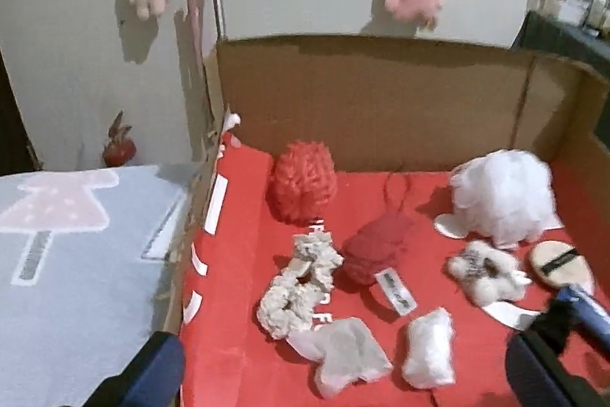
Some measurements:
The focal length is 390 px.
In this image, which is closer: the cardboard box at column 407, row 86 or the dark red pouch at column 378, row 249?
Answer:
The dark red pouch is closer to the camera.
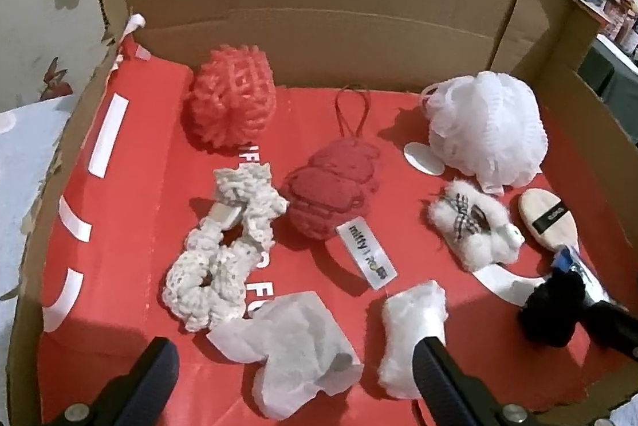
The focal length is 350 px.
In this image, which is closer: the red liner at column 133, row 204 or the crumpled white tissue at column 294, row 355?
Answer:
The crumpled white tissue is closer to the camera.
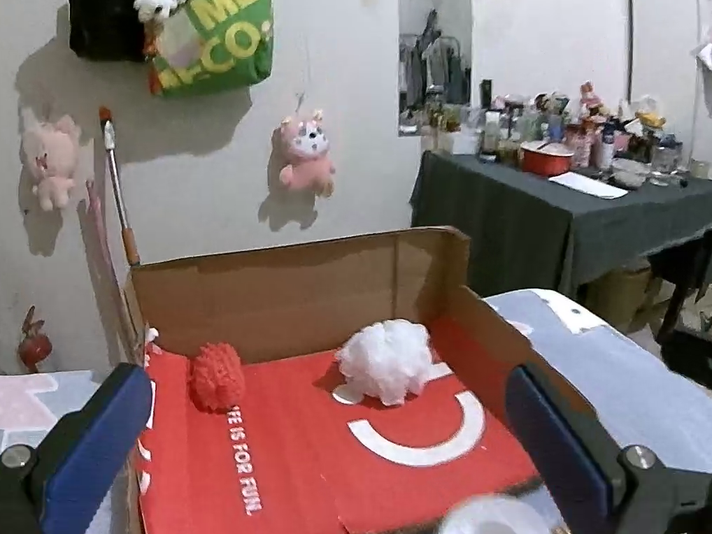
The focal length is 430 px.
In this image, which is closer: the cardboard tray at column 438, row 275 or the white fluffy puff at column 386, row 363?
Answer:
The white fluffy puff is closer to the camera.
